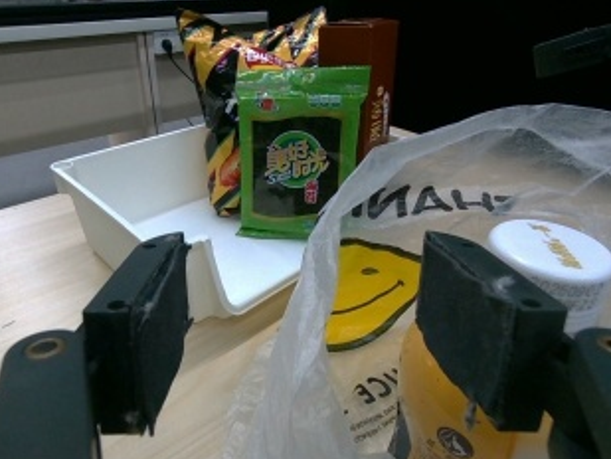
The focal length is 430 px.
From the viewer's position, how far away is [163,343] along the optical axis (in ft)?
0.259

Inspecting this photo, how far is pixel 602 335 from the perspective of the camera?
6.9 centimetres

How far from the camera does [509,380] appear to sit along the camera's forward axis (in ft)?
0.240

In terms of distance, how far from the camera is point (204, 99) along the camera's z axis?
422mm

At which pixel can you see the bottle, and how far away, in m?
[443,412], 0.130 m

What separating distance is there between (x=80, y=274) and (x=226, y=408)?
0.623 ft

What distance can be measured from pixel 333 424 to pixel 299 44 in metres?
0.389

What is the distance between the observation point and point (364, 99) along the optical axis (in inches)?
14.54

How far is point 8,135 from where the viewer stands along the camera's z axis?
1.307 meters

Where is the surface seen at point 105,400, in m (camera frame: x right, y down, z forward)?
(-0.033, 0.029, 0.069)

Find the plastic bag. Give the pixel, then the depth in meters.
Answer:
[485,163], 0.272 meters

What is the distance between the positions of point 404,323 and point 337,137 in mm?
164

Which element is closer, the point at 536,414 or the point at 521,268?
the point at 536,414

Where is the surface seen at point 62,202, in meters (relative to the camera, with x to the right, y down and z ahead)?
(-0.273, -0.030, 0.460)

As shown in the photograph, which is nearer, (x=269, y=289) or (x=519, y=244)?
(x=519, y=244)

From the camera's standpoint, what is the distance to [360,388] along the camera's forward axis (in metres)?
0.270

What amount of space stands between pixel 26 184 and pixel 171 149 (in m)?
1.783

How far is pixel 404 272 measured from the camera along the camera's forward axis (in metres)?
0.287

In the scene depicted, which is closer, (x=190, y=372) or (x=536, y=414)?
(x=536, y=414)
